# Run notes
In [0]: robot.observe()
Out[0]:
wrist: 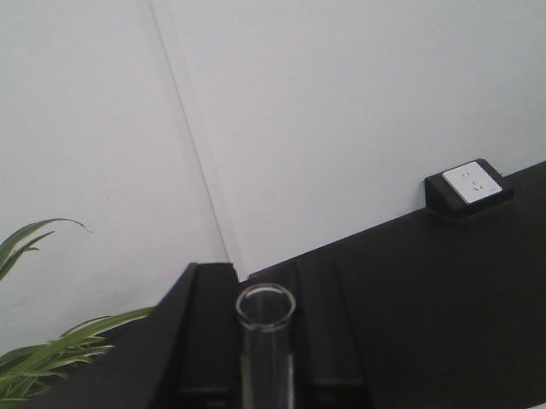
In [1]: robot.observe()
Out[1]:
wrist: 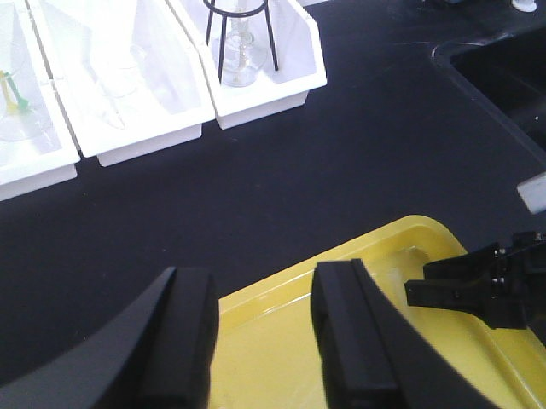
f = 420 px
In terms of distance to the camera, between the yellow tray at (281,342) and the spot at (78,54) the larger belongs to the spot at (78,54).
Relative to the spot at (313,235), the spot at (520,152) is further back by 9.6cm.
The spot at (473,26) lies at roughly 74.1cm from the camera.
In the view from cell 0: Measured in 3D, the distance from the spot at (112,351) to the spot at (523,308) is 67.4cm.
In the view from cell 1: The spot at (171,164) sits 52.9cm from the camera.
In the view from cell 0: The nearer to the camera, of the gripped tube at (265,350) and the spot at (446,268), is the gripped tube at (265,350).
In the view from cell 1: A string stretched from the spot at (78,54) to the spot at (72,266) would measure 31.3cm.
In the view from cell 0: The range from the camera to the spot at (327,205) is 85.0cm.
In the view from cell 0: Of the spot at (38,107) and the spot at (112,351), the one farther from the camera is the spot at (38,107).
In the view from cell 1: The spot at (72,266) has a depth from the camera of 44.5cm.
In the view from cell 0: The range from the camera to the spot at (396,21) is 78.4cm.
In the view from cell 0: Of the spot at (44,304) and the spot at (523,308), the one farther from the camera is the spot at (44,304).
